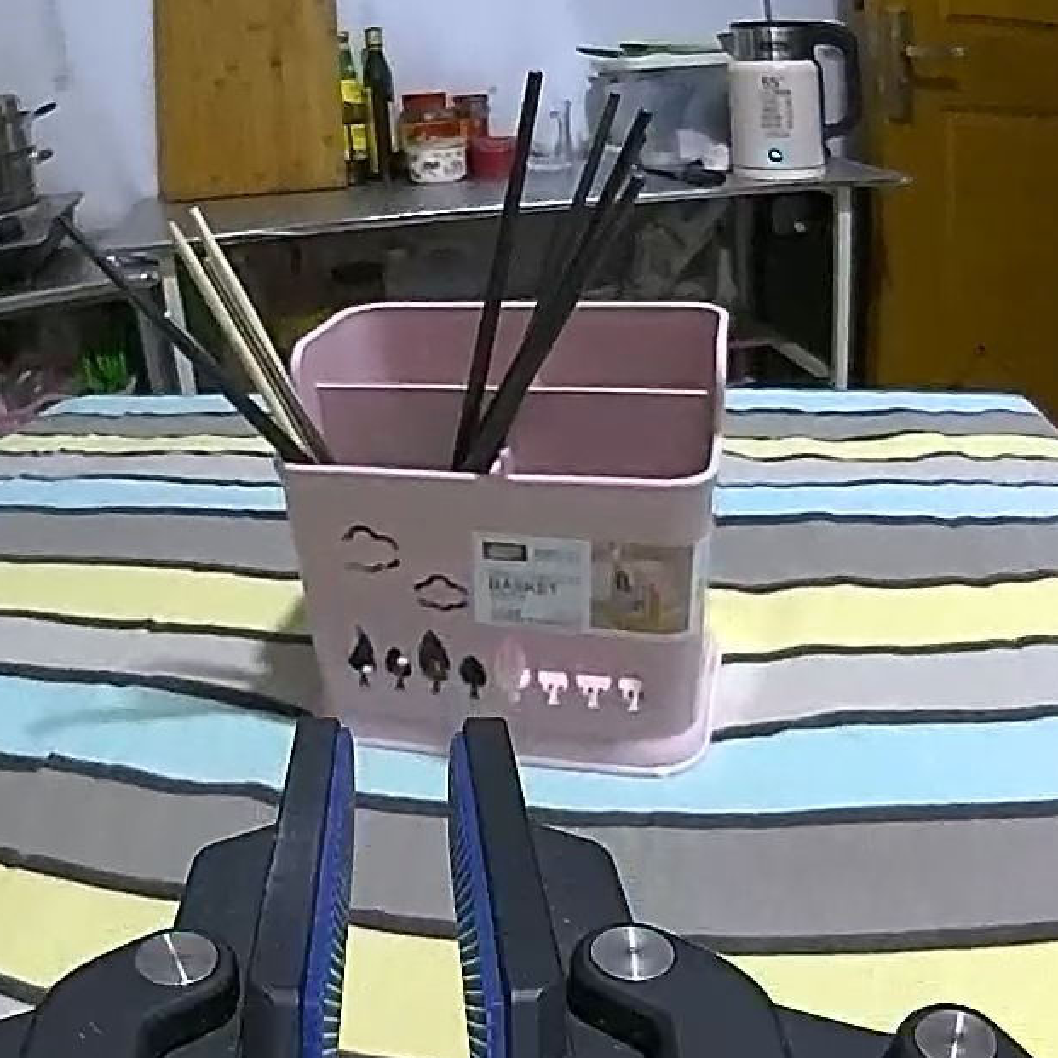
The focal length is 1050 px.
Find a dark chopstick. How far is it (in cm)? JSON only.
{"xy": [469, 418], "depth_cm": 33.7}
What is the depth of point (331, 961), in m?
0.08
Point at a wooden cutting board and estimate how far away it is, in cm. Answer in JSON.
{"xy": [242, 17], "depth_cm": 162.5}
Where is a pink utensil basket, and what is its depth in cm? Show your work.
Pixel: (546, 595)
Edges: (292, 526), (709, 539)
Apparent size = sqrt((709 - 292)^2 + (539 - 526)^2) = 417 px
Actual size: about 13.8 cm
Depth = focal length * actual size / apparent size = 1050 * 13.8 / 417 = 34.7 cm
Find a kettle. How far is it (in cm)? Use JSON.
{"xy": [782, 118], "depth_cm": 137.0}
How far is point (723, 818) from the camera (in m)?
0.32
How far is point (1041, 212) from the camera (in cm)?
156.1
